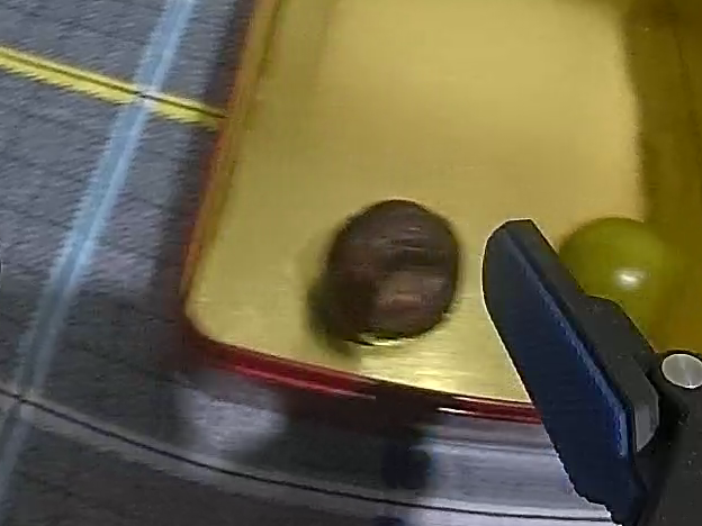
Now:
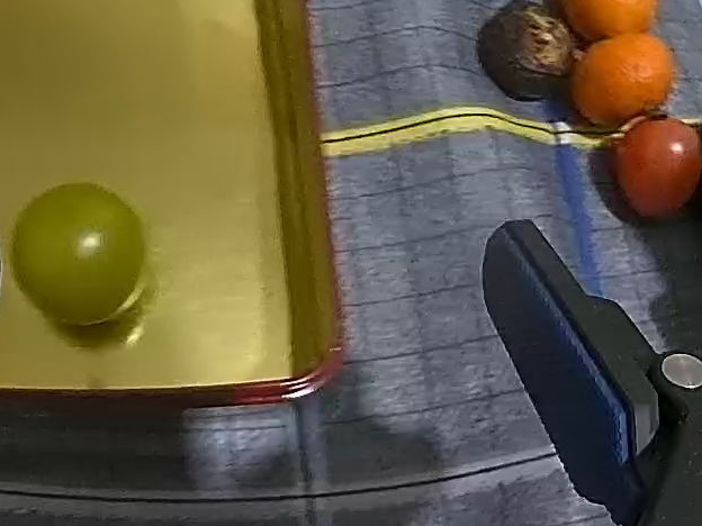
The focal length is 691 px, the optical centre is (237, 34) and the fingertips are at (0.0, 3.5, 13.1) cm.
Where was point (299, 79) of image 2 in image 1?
out of view
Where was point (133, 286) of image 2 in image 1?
[662, 324]
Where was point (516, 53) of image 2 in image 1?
out of view
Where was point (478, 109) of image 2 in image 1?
out of view
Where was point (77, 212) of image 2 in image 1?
[617, 248]
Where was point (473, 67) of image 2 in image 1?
out of view
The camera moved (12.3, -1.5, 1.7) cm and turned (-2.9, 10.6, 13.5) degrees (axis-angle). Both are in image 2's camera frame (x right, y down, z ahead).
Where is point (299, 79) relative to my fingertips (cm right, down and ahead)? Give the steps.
Same point in image 1: out of view, so can't triangulate
Depth by eye ≈ 19.3 cm
Right of the camera = (x − centre x) × depth / focal length = (299 − 237) × 19.3 / 691 = 1.7 cm
Down from the camera = (y − centre y) × depth / focal length = (79 − 34) × 19.3 / 691 = 1.3 cm
From the fingertips = (right, down, depth) − fingertips = (1.7, 1.3, 19.3) − (0.0, 3.5, 13.1) = (1.7, -2.2, 6.2) cm
Between the fingers? no
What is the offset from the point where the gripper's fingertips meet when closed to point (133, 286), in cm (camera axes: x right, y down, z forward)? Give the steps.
Same point in image 1: (662, 324)
Lens distortion: too large to triangulate
Depth by eye ≈ 16.5 cm
Right of the camera ≈ -2.6 cm
Down from the camera ≈ 6.3 cm
From the fingertips = (right, down, depth) − fingertips = (-2.6, 6.3, 16.5) − (0.0, 3.5, 13.1) = (-2.6, 2.8, 3.4) cm
Between the fingers? no
